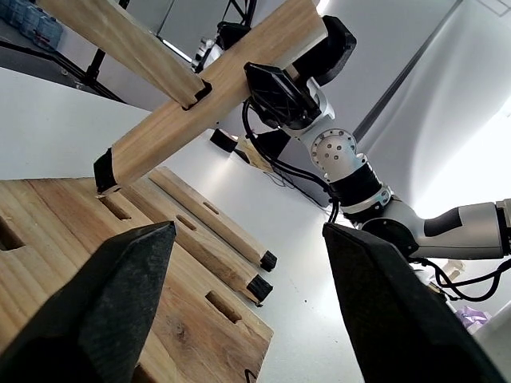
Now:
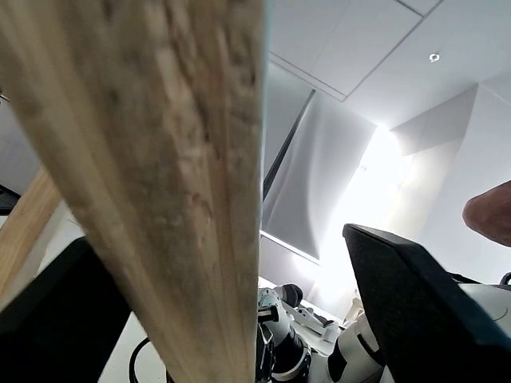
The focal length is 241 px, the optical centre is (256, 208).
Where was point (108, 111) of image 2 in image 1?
moved
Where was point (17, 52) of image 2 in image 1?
moved
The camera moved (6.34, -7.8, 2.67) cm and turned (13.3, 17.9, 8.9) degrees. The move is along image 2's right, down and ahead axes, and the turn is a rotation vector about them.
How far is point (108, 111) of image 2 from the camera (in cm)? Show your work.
In image 1: it moved, so can't triangulate
Depth by eye ~ 3.8 cm
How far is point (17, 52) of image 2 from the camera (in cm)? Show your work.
In image 1: it moved, so can't triangulate
Depth by eye ~ 3.3 cm
